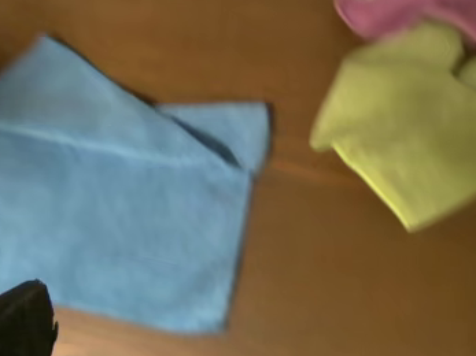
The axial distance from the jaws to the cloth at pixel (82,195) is 29.3 cm.
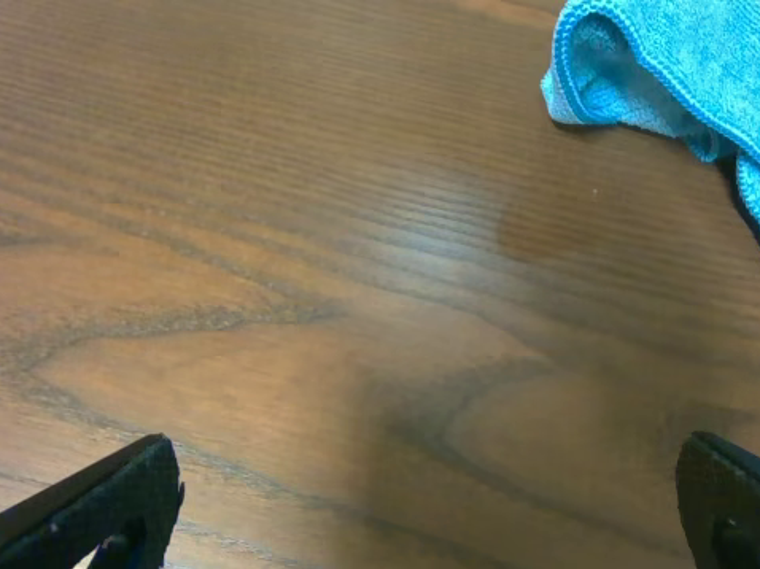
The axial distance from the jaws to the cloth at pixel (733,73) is 15.1 cm.
